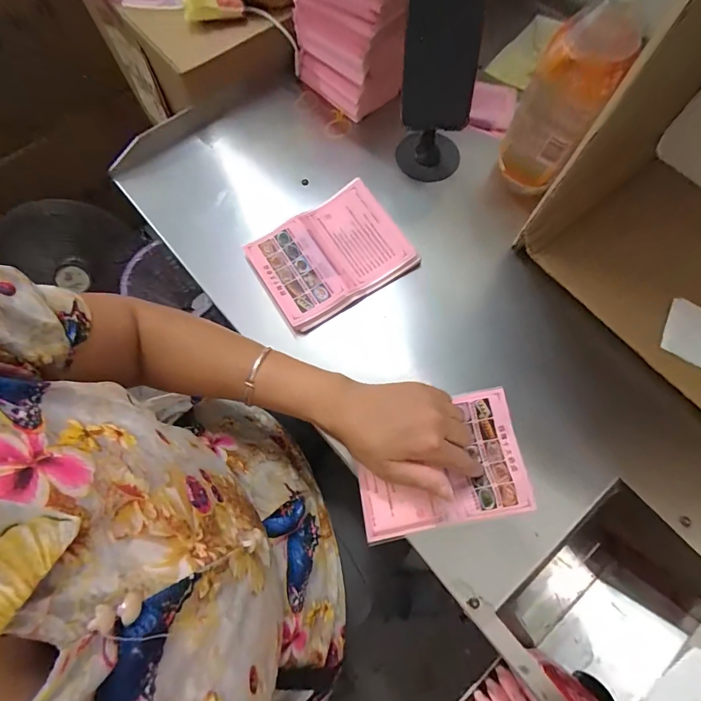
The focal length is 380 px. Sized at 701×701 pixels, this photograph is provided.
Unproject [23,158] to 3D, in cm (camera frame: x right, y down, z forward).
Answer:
(-69.3, -40.7, 79.7)

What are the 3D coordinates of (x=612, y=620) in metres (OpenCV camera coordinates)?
(0.310, 0.320, 0.446)

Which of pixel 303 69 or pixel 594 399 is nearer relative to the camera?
pixel 594 399

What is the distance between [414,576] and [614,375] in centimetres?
70.9

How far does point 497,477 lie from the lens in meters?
0.363

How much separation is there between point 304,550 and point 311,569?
0.72 inches

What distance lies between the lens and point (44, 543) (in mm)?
156

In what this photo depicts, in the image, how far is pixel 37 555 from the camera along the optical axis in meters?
0.151

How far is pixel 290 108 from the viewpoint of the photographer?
51.4 centimetres

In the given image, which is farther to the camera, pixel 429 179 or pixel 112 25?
pixel 112 25

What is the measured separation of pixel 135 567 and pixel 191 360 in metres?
0.173

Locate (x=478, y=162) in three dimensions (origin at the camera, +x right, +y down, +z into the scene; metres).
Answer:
(0.164, -0.241, 0.482)

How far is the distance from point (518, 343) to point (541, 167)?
21.7cm

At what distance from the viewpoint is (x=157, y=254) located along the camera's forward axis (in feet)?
3.239

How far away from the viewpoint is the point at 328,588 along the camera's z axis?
377mm

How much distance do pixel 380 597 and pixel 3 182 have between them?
1.310 metres

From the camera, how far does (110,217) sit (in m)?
0.923

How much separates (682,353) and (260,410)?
473 millimetres

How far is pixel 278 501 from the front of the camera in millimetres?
367

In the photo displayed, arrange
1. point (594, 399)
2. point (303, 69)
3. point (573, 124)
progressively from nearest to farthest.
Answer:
point (573, 124) < point (594, 399) < point (303, 69)

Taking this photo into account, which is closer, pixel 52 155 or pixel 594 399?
pixel 594 399

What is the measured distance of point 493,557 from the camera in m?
0.350

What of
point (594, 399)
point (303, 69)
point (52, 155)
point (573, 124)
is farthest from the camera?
point (52, 155)
